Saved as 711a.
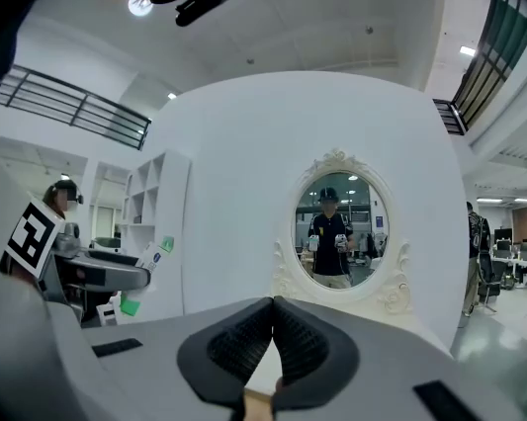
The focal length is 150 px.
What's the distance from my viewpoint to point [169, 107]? 215.8 centimeters
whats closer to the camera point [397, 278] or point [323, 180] point [397, 278]
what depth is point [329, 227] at 67.8 centimeters
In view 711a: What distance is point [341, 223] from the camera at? 65.5 centimeters
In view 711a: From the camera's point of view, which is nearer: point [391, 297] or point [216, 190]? point [391, 297]
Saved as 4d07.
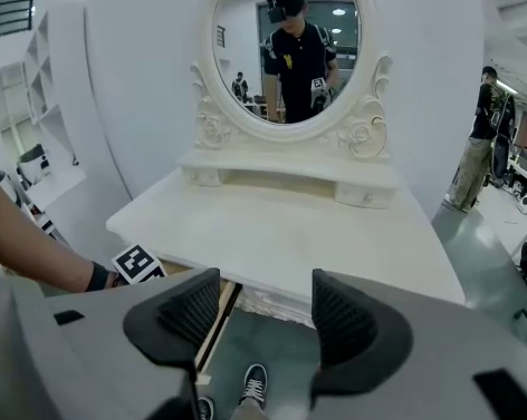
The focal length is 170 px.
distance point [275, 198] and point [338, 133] 27.8 centimeters
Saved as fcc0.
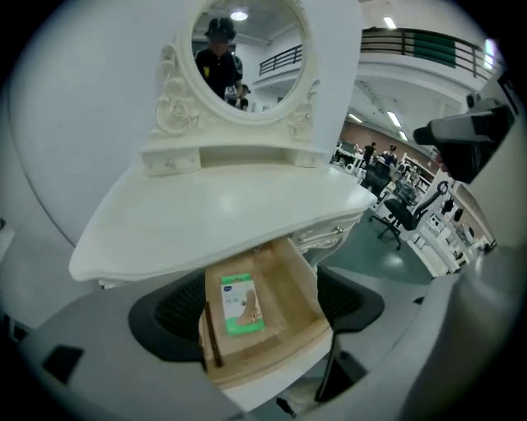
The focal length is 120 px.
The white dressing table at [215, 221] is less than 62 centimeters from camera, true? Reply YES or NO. YES
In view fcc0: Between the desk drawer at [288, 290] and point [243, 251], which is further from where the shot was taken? the desk drawer at [288, 290]
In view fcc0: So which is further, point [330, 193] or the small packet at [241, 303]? point [330, 193]
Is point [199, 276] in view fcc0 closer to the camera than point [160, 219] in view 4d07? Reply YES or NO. YES
